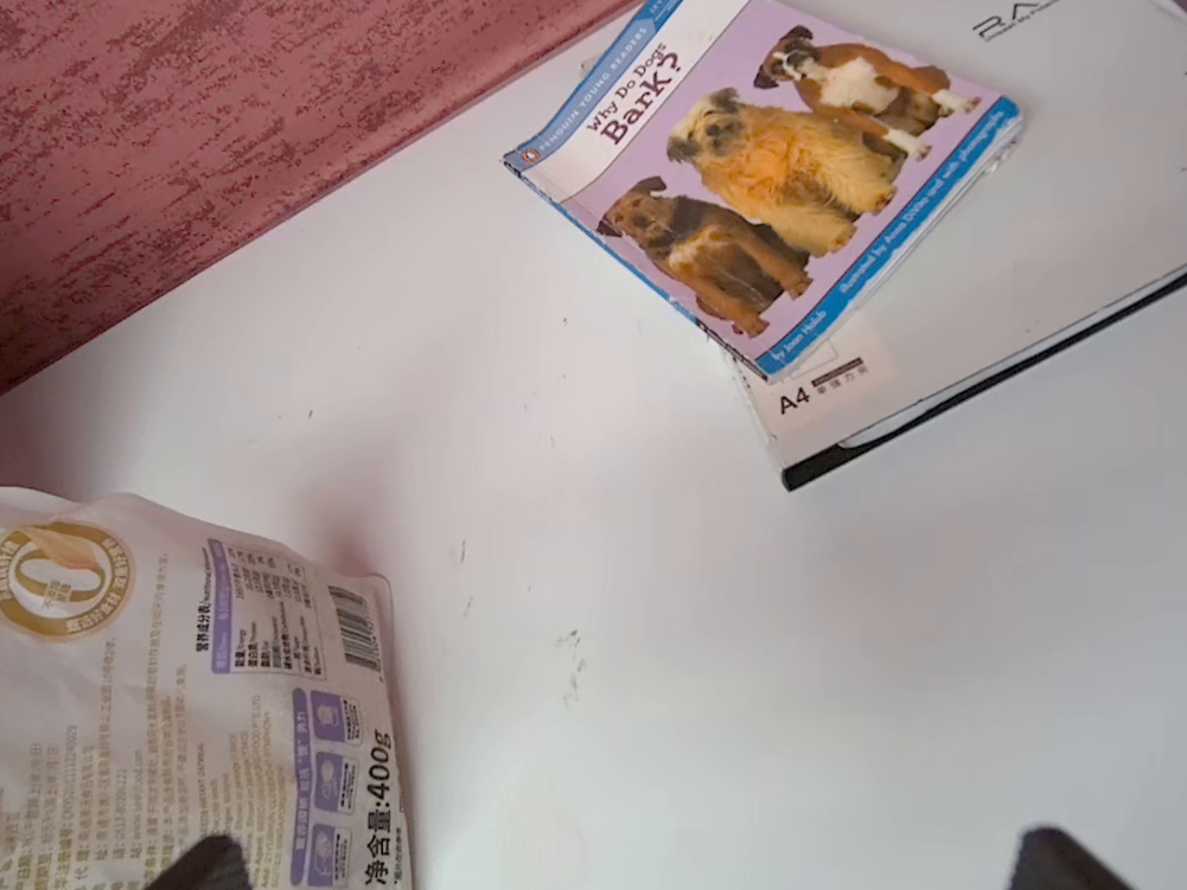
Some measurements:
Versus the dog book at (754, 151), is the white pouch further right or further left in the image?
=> Left.
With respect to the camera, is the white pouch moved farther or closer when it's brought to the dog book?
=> Farther.
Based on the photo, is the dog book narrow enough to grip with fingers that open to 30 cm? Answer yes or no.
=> Yes.
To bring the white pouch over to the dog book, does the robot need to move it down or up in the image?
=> Up.
